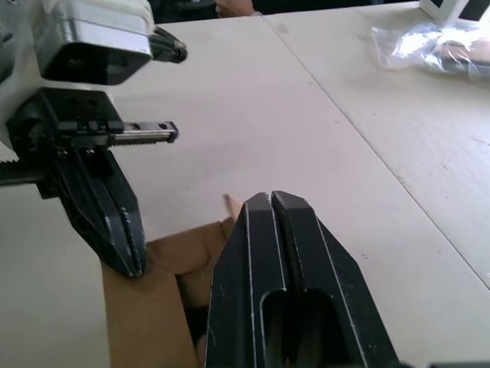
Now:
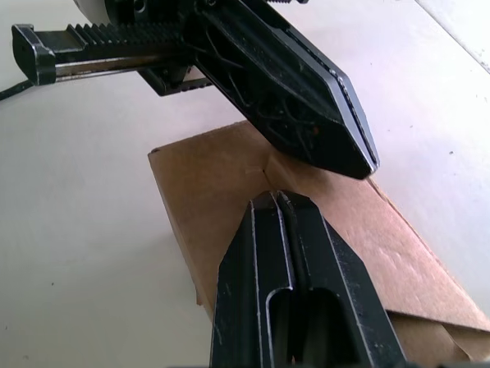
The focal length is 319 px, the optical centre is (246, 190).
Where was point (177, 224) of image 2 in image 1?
[110, 319]
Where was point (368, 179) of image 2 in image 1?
hidden
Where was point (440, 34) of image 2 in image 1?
[370, 152]
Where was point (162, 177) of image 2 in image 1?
[107, 282]
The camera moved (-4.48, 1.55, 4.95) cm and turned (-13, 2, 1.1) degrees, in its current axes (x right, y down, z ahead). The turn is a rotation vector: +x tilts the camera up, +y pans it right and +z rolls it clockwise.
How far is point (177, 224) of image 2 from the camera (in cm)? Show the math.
In image 1: (110, 319)
Lens distortion: small
With the camera's turn undone = (110, 319) rotated by (13, -2, -1.1) degrees = (107, 244)
Shift in x = 107 - 177 = -70 px
Pixels from centre = 107 - 246 = -139 px
Depth = (focal length * move right - pixels from centre * move ahead) / shift = (319 * (-4.48) - (-139) * 4.95) / (-70) = (-1429.12 - (-688.05)) / (-70) = -741.07 / (-70) = 10.6 cm
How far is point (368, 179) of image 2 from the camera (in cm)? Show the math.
In image 1: hidden, so can't triangulate
Estimated depth: about 11.1 cm
